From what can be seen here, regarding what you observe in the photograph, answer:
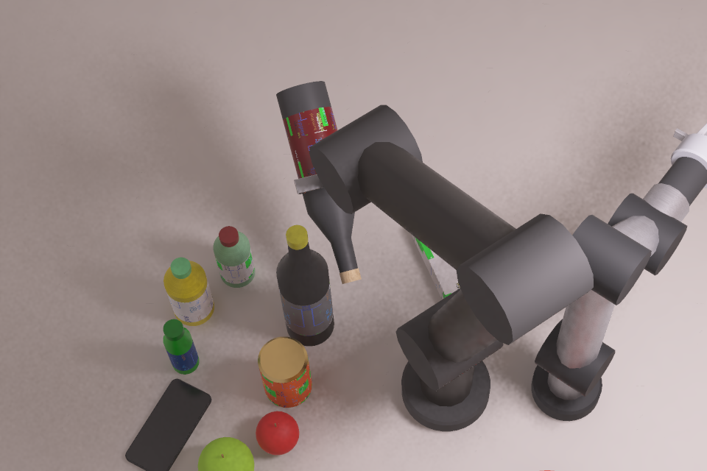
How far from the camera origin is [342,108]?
2.273m

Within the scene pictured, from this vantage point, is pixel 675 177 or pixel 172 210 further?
pixel 172 210

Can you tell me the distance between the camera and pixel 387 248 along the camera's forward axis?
2.142 m

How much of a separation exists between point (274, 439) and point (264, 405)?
3.77 inches

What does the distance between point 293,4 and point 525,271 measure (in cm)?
111.9

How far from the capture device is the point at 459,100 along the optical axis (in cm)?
227.3

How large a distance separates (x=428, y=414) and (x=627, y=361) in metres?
0.326

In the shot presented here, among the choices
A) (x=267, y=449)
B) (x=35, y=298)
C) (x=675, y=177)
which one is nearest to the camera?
(x=675, y=177)

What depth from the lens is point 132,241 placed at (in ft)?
7.100

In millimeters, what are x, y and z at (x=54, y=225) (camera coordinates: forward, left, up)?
(2183, 494, 16)

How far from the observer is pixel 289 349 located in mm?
1945

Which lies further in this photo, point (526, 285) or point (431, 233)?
point (431, 233)

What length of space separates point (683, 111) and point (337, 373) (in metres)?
0.752

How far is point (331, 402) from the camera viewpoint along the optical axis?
2021 millimetres

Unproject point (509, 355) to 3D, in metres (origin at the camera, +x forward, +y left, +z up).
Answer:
(2.047, -0.242, -0.187)

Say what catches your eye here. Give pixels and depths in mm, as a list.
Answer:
- phone (169,427): 2002 mm

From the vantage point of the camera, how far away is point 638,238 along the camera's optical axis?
5.499 feet

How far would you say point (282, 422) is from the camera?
1.946 m
